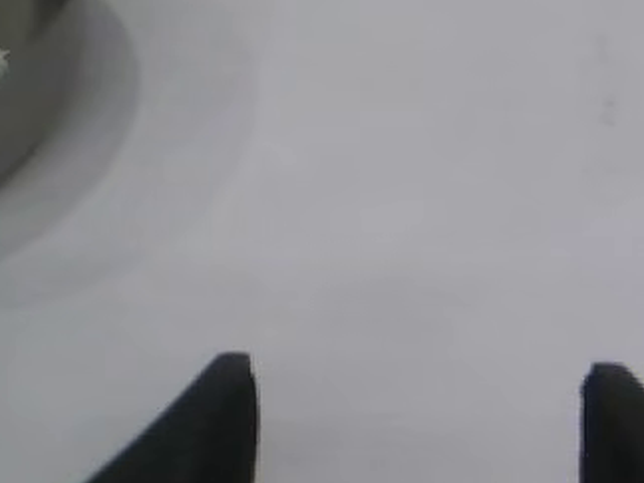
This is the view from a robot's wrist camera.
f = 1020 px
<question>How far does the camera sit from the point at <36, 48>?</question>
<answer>Roughly 37.9 cm.</answer>
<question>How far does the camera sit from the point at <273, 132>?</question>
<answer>Roughly 45.3 cm.</answer>
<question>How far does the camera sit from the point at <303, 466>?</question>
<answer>Roughly 36.1 cm.</answer>
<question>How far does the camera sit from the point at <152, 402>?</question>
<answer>Roughly 38.0 cm.</answer>
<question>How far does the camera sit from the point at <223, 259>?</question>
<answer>Roughly 41.5 cm.</answer>
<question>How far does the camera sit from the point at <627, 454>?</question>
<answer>Roughly 10.1 cm.</answer>
